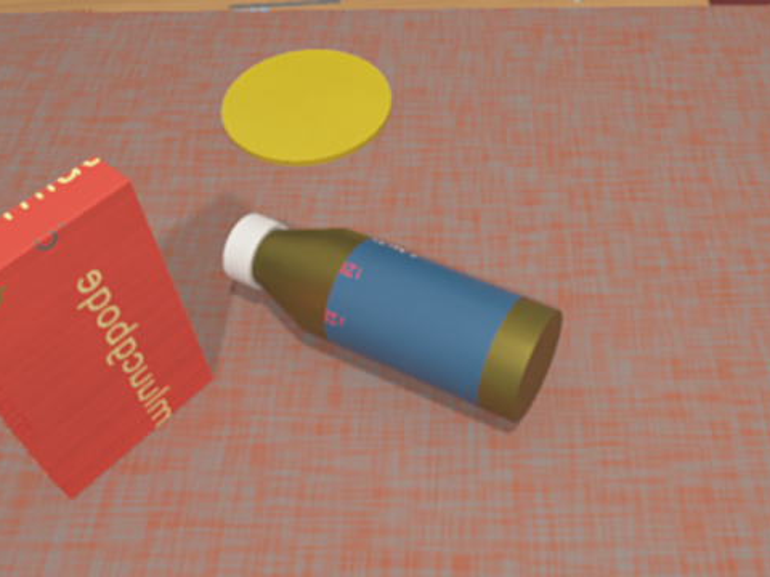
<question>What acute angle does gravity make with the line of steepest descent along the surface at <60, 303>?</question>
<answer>0 deg.</answer>
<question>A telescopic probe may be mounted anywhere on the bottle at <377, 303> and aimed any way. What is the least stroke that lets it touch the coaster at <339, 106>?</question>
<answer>2.5 in.</answer>
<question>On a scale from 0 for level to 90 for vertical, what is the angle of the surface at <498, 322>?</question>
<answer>8 deg.</answer>
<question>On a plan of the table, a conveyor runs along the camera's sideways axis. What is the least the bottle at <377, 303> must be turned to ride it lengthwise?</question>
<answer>30 deg.</answer>
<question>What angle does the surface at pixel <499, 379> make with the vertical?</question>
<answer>34 deg.</answer>
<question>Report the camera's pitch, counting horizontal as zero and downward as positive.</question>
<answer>51 deg.</answer>
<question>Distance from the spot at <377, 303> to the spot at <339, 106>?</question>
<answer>6.7 in.</answer>
